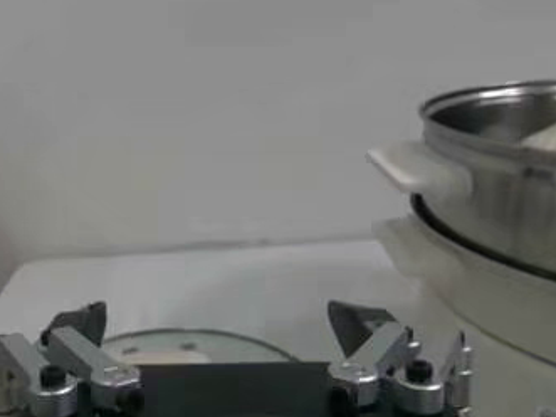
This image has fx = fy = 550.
Between the spot at (259,345) and the spot at (152,239), the one closer to the camera is the spot at (259,345).
Going straight from the spot at (113,214) to the spot at (152,239) covers 2.4 in.
distance from the spot at (259,345) to the spot at (178,0) is roughly 15.3 in
The spot at (314,254) is at a depth of 27.9 in.
The spot at (158,296) has a depth from the camera of 24.0 in.
